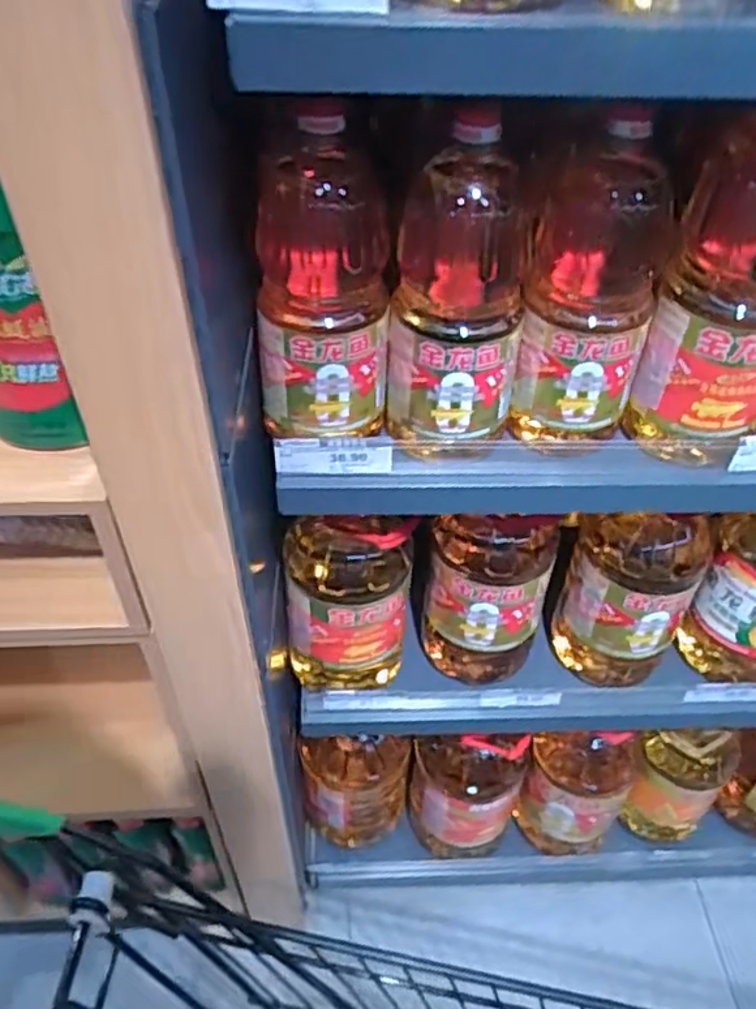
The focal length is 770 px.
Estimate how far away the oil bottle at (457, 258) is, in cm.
62.8
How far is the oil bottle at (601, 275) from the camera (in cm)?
65.2
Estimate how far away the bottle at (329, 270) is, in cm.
62.8
